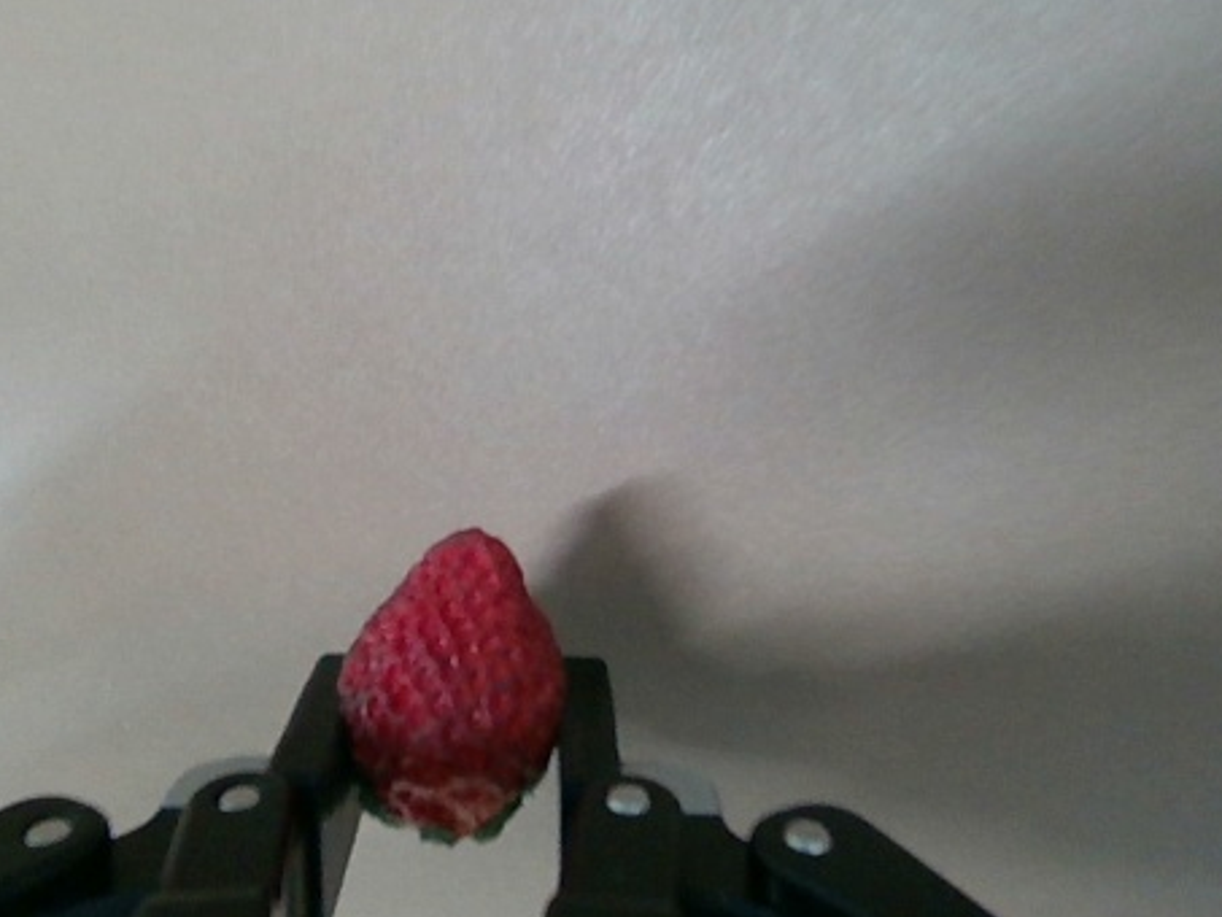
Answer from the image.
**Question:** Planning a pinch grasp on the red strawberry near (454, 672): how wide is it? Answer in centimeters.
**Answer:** 2.8

